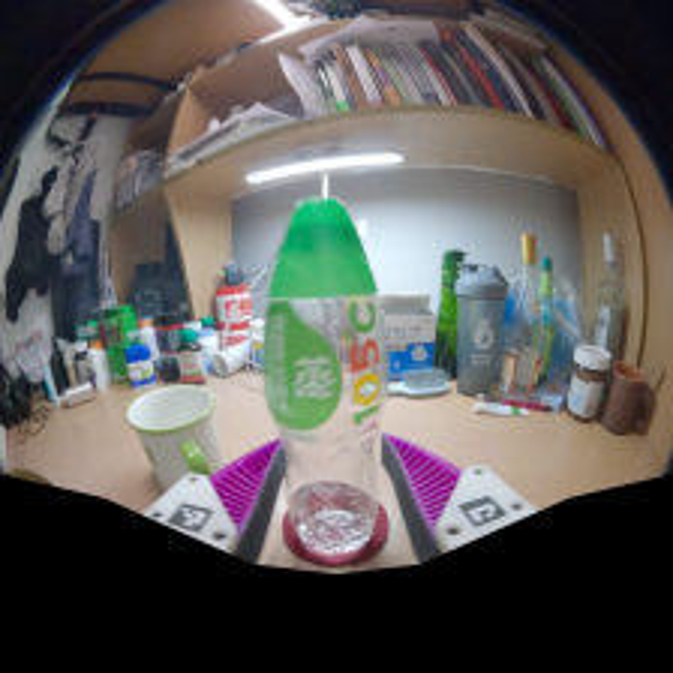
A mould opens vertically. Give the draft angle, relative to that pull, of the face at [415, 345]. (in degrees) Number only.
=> 1
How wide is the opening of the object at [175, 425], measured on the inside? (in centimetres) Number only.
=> 9.5
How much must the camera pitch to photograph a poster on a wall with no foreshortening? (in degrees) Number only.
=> 13
